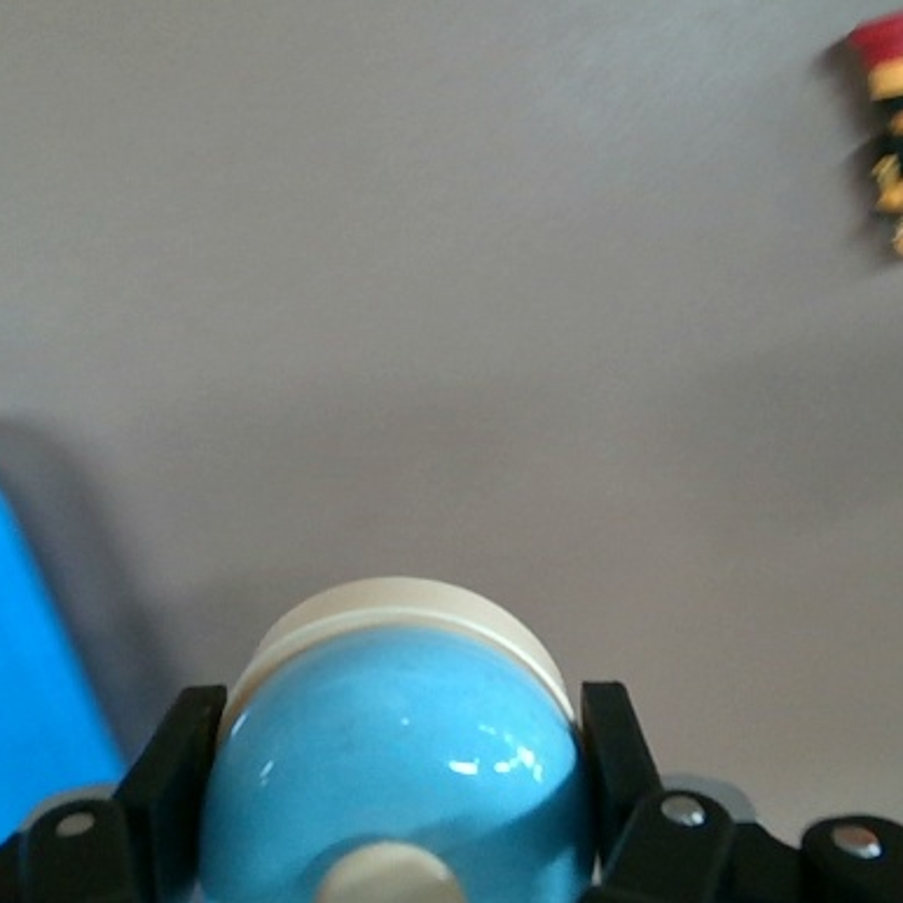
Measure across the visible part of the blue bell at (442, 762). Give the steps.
Actual size ≈ 5.1 cm
Opposite edges: (216, 762), (583, 762)
Size in pixels = 583 − 216 = 367 px
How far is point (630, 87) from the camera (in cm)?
30.9
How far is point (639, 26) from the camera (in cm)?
30.6
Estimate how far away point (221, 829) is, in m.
0.123
